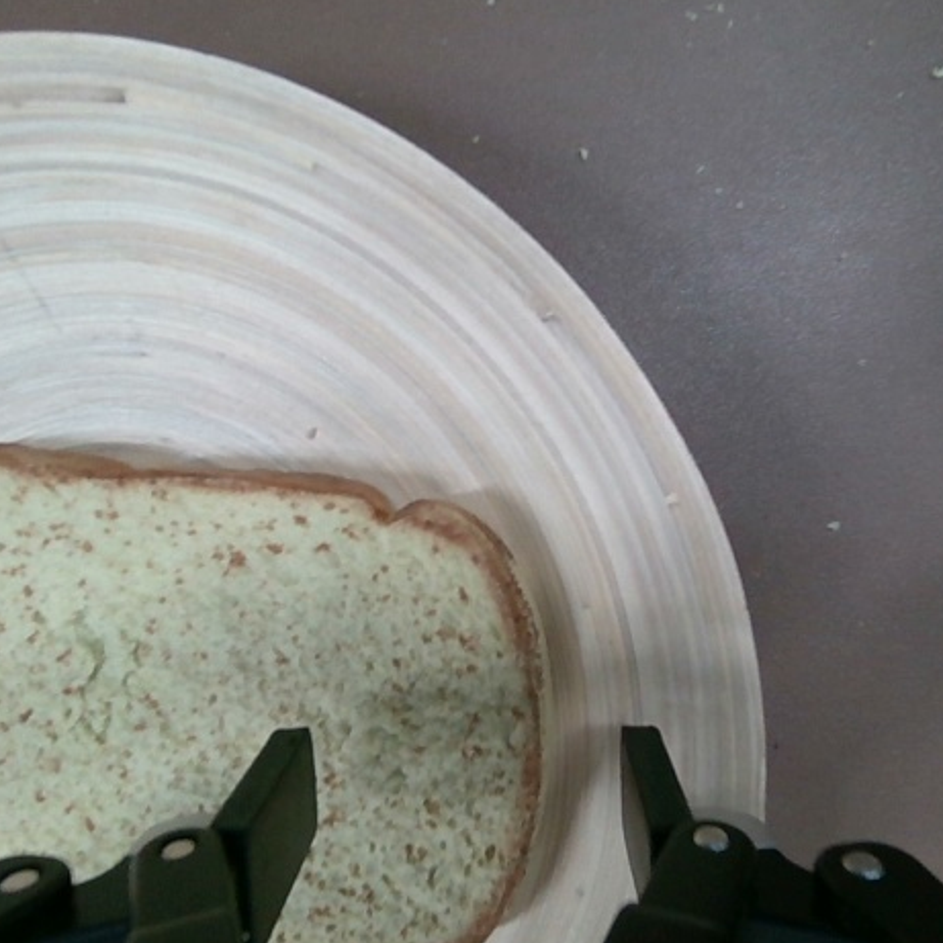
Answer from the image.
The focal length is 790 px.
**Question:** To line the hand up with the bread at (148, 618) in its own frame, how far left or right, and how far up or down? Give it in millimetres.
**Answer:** left by 67, up by 29

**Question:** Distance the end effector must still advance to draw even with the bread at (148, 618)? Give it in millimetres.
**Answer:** 6

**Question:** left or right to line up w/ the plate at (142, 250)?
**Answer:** left

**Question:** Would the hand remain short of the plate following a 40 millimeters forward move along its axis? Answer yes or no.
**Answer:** No

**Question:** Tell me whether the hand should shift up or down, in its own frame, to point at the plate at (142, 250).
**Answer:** up

